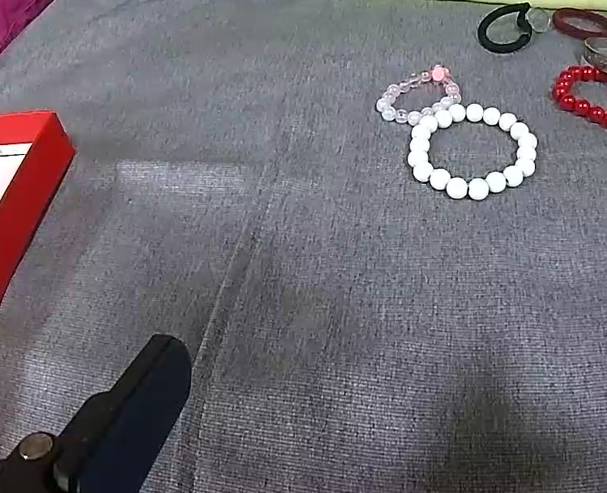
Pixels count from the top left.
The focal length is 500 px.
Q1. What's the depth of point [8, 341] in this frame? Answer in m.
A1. 0.202 metres or so.

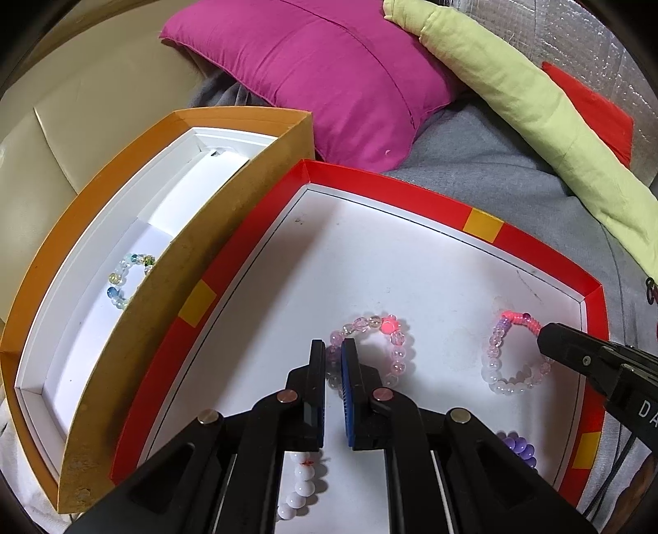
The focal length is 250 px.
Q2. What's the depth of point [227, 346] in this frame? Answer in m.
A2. 0.139 metres or so.

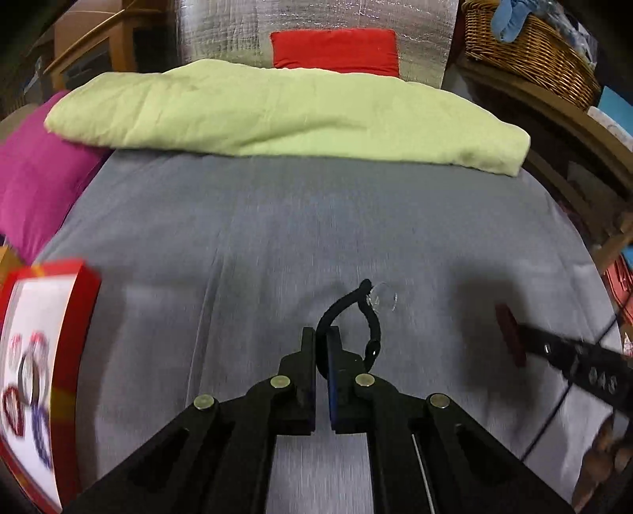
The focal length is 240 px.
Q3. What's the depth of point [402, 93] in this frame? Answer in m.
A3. 0.317 metres or so.

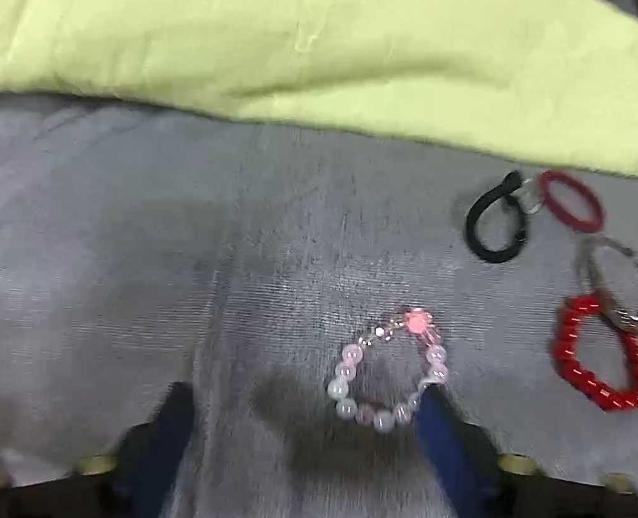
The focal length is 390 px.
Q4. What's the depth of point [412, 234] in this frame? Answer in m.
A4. 0.185 metres or so.

